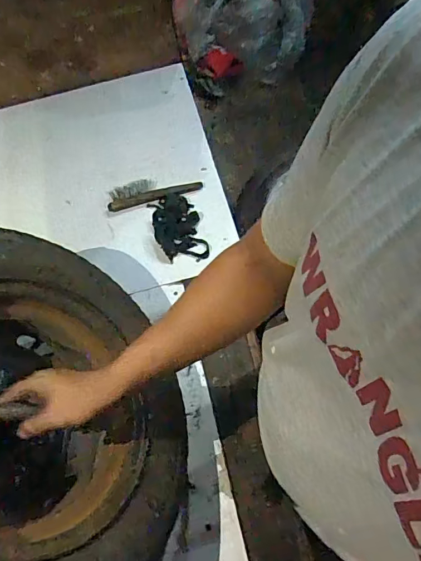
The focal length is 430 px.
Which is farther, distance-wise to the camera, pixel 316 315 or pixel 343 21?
pixel 343 21

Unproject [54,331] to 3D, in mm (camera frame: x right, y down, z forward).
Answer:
(-226, 75, 624)

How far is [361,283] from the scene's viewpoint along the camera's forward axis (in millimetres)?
251

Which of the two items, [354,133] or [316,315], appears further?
[316,315]

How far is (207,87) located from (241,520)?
164.7 cm

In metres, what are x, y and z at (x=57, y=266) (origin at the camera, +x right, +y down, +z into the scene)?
(-0.222, -0.020, 0.626)

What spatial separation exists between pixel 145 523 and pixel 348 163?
1.593ft

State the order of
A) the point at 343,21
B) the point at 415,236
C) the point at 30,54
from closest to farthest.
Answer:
the point at 415,236 < the point at 30,54 < the point at 343,21

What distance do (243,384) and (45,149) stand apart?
0.73 m

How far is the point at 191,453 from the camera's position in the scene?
2.359 ft

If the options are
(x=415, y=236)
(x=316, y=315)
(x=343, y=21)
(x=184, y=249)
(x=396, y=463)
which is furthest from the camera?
(x=343, y=21)

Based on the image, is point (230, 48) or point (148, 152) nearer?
point (148, 152)

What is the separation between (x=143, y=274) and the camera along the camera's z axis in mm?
862

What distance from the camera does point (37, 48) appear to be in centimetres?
102.1

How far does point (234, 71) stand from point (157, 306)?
4.458 feet

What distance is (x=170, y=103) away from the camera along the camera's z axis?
1062 mm

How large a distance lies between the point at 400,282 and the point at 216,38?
5.824 feet

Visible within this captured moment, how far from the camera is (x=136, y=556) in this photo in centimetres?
50.4

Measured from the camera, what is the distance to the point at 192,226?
894 millimetres

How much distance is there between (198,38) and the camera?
1.69 m

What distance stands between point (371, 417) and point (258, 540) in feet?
1.62

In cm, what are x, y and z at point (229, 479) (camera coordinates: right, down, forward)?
(3.0, 32.2, 69.5)

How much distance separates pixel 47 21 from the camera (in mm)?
955
